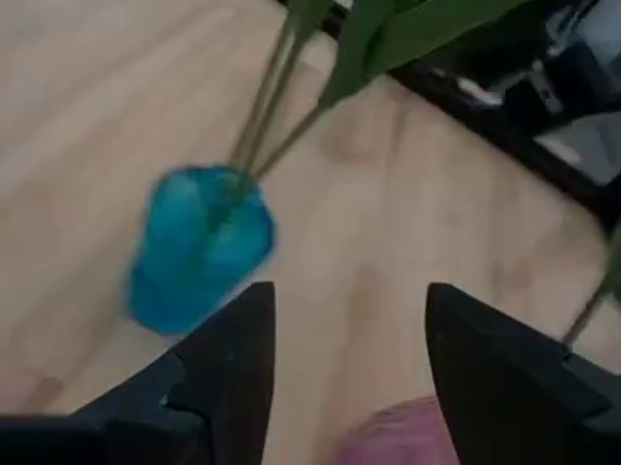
camera range to the spot at (477, 380) (centimeters): 8.1
camera range to the spot at (168, 318) (centimeters): 31.5
camera range to the spot at (502, 52) (centimeters): 32.7
